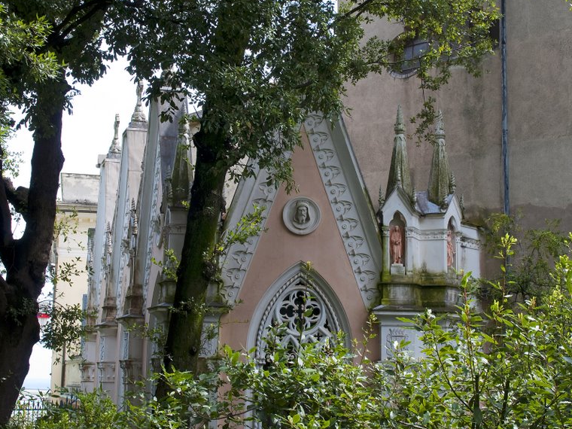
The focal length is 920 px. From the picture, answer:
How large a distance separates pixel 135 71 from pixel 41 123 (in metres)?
1.54

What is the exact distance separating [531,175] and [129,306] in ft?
28.8

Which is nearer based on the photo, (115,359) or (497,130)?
(497,130)

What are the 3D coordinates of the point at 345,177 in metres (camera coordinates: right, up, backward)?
(1.00, 0.61, -15.25)

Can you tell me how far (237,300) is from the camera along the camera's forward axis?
13687mm

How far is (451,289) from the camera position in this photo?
48.2ft

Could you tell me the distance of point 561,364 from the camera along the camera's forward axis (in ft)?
19.3

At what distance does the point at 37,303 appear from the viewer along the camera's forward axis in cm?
1242

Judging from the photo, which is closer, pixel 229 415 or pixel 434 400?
pixel 434 400

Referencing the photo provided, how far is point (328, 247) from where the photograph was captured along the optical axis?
49.2 ft

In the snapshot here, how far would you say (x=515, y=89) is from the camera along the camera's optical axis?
741 inches

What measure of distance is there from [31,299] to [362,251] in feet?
17.7

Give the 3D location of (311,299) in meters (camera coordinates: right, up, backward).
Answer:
(0.42, -1.39, -14.92)

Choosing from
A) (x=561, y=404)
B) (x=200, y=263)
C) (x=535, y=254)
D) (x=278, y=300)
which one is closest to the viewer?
(x=561, y=404)

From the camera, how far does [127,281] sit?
21.7m

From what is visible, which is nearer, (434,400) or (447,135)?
(434,400)

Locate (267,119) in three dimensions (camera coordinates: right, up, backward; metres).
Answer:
(-0.23, 1.19, -11.44)

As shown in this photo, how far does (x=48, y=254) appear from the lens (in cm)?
1294

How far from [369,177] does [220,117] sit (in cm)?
979

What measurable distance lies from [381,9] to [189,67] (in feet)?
16.2

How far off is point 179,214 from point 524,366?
9202 mm

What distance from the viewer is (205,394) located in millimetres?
7790

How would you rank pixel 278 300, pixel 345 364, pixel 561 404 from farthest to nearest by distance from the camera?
pixel 278 300 → pixel 345 364 → pixel 561 404
